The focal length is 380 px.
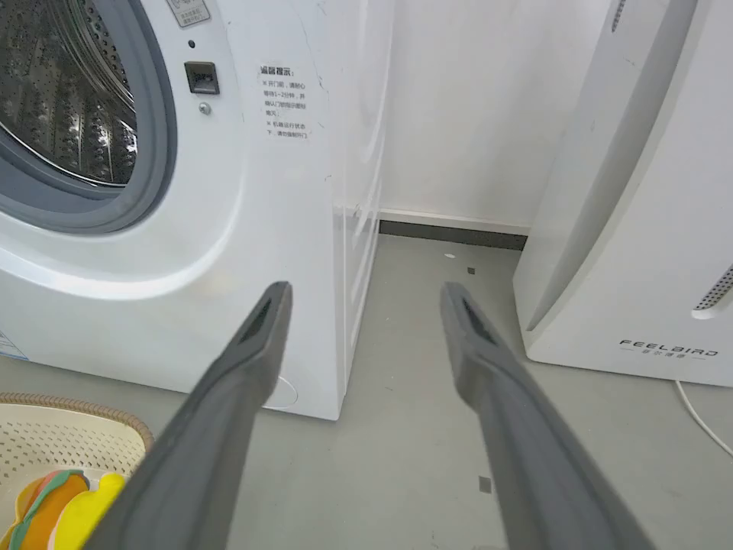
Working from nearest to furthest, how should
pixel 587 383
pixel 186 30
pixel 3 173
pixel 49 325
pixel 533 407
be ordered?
pixel 533 407, pixel 186 30, pixel 3 173, pixel 49 325, pixel 587 383

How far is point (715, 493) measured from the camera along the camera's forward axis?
0.506 meters

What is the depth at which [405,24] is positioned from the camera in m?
0.663

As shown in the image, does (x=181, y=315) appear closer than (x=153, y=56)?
No

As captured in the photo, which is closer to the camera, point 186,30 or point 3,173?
point 186,30

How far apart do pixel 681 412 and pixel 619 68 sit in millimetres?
536

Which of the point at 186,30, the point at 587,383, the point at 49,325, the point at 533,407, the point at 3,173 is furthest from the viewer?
the point at 587,383

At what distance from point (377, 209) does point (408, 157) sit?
0.143 metres

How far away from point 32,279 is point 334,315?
0.383 meters

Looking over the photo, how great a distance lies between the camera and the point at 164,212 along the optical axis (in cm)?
36.4

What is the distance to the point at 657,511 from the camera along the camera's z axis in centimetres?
49.2

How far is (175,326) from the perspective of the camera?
0.451m

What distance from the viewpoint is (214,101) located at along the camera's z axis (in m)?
0.281

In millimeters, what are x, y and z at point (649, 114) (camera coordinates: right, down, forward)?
(301, -170, 395)

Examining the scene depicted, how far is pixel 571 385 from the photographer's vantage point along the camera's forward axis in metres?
0.637

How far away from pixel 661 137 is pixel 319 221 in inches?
13.76

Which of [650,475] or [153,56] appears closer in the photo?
[153,56]

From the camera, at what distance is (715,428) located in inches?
22.70

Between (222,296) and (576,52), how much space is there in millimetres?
705

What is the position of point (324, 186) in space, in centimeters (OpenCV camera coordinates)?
(-3.2, -6.9, 29.0)

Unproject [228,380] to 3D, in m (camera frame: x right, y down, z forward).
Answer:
(-0.028, 0.022, 0.077)

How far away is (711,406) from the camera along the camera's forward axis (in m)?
0.605

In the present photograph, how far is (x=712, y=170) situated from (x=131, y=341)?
705 mm
